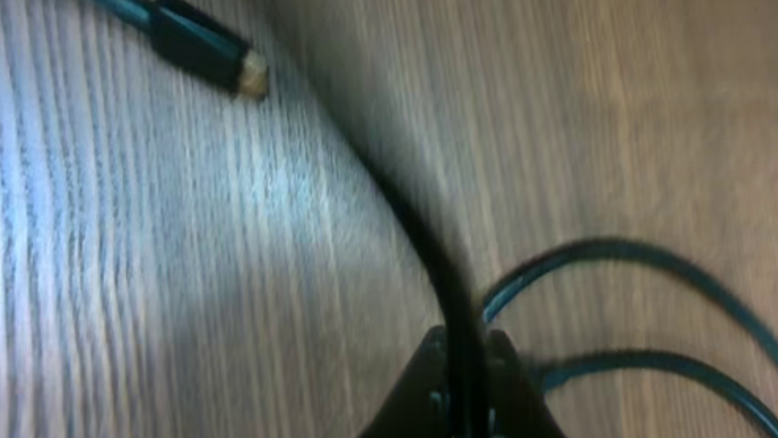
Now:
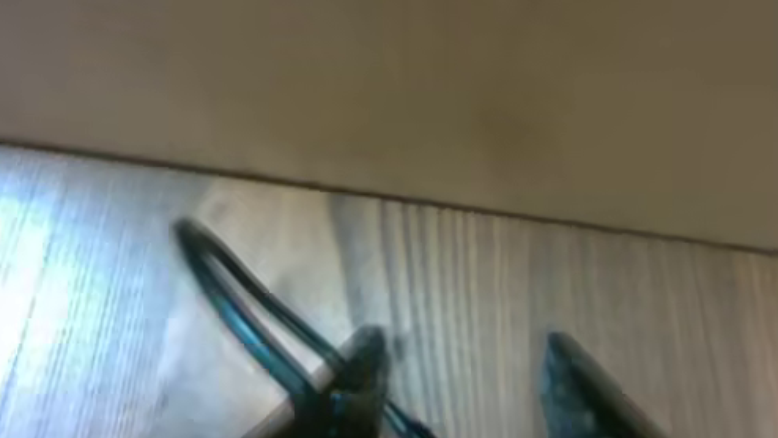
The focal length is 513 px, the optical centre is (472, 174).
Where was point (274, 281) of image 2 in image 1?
out of view
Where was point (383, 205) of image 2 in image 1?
out of view
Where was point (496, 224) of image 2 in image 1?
out of view
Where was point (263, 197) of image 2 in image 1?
out of view
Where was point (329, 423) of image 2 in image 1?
on the gripper
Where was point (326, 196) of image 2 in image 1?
out of view
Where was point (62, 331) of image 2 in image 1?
out of view
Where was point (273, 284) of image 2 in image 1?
out of view
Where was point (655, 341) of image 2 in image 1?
out of view
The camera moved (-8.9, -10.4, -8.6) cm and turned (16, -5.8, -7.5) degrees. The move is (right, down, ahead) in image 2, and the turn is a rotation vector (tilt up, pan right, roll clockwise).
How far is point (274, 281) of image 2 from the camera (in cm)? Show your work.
Same point in image 1: out of view, so can't triangulate
Depth by eye ≈ 21.7 cm
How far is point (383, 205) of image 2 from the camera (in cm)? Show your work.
Same point in image 1: out of view, so can't triangulate
Depth by eye ≈ 24.2 cm
